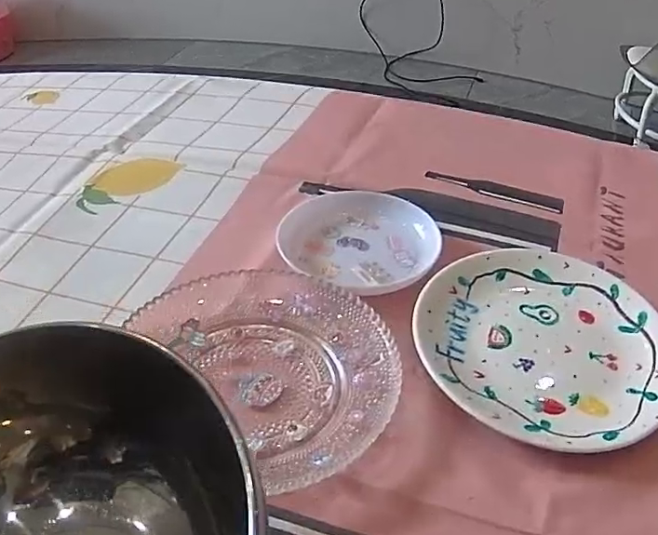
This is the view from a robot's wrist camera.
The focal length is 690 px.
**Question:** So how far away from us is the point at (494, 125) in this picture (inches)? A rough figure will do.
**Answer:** 23

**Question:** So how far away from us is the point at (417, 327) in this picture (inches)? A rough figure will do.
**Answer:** 14

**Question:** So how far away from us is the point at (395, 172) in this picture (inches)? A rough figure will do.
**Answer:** 20

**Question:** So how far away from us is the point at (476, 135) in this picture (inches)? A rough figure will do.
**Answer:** 22

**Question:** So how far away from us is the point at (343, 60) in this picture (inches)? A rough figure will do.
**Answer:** 69

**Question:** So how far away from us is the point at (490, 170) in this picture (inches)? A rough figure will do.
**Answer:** 20

